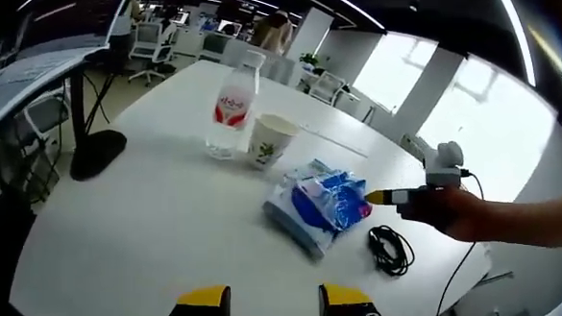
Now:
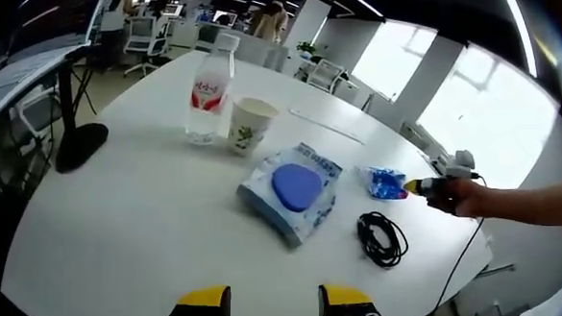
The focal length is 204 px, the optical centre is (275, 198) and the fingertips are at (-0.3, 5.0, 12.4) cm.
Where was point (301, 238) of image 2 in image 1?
[323, 252]
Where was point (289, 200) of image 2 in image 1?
[309, 215]
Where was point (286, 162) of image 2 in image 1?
[304, 178]
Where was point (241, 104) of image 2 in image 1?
[263, 120]
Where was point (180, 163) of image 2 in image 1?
[199, 176]
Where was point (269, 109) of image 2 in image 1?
[290, 126]
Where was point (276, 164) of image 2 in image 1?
[295, 180]
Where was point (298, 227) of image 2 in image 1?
[319, 241]
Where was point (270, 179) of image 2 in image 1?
[290, 194]
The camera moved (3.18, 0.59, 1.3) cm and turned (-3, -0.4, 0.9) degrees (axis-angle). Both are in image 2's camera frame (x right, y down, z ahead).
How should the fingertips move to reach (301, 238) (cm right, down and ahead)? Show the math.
Match in image 1: (323, 252)
Lens distortion: too large to triangulate
Depth by eye ≈ 23.5 cm
Right of the camera = (x - centre x) * depth / focal length = (301 - 275) * 23.5 / 204 = 3.0 cm
Down from the camera = (y - centre y) * depth / focal length = (238 - 198) * 23.5 / 204 = 4.6 cm
Offset = (right, down, depth) - fingertips = (3.0, 4.6, 23.5) - (-0.3, 5.0, 12.4) = (3.3, -0.4, 11.1) cm
Between the fingers? no
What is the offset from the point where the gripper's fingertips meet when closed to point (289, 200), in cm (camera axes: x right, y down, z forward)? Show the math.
Match in image 1: (309, 215)
Lens distortion: small
Corrected for the turn = (309, 215) rotated by (3, 0.4, -0.9) degrees = (311, 204)
Parallax in x = 311 - 289 = 22 px
Pixels from centre = 311 - 275 = 36 px
Depth = (focal length * move right - pixels from centre * move ahead) / parallax = (204 * 3.18 - 36 * 1.3) / 22 = (648.72 - 46.8) / 22 = 601.92 / 22 = 27.4 cm
Right of the camera = (x - centre x) * depth / focal length = (289 - 275) * 27.4 / 204 = 1.9 cm
Down from the camera = (y - centre y) * depth / focal length = (200 - 198) * 27.4 / 204 = 0.3 cm
Offset = (right, down, depth) - fingertips = (1.9, 0.3, 27.4) - (-0.3, 5.0, 12.4) = (2.2, -4.7, 15.0) cm
Between the fingers? no
